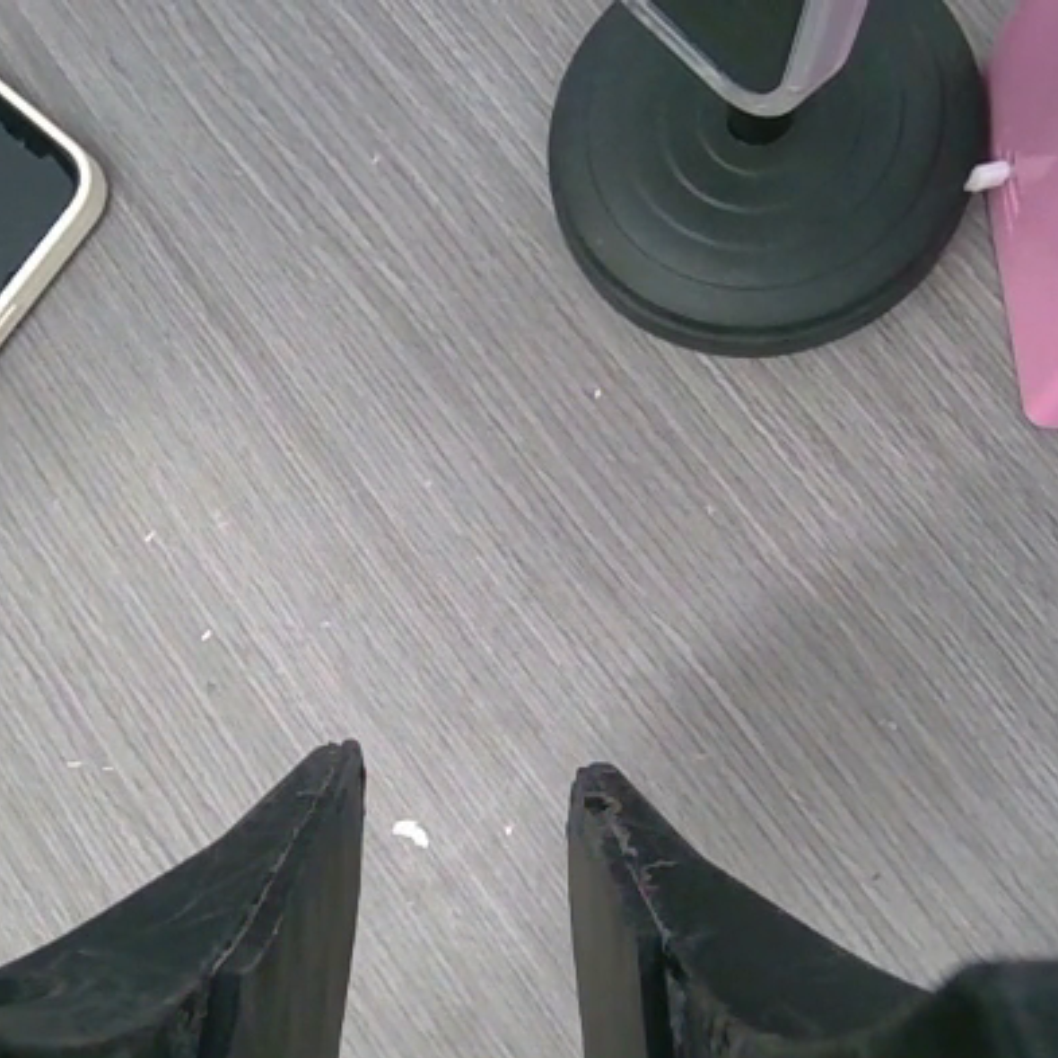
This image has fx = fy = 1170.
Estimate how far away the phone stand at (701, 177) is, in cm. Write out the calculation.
True span ~ 10.6 cm
Edge pixels: (550, 177), (965, 177)
Span in the image = 965 - 550 = 415 px
Depth = focal length * true span / span in the image = 1170 * 10.6 / 415 = 29.9 cm
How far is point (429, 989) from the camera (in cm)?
32.3
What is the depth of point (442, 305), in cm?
33.2
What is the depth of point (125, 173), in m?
0.354
